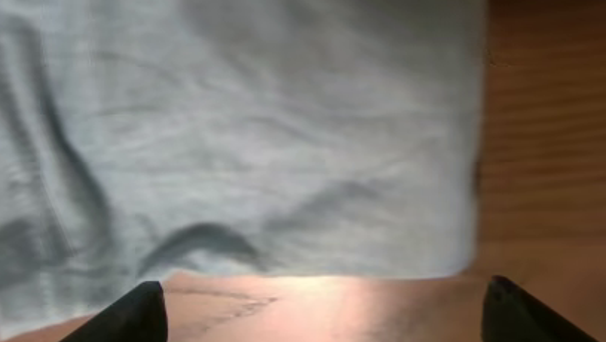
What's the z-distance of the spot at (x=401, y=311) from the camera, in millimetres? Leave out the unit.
201

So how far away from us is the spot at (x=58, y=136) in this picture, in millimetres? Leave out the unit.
176

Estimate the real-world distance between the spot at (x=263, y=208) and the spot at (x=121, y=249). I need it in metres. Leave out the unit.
0.059

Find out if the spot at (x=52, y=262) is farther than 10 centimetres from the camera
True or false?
True

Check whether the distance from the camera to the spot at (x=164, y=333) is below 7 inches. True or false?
True

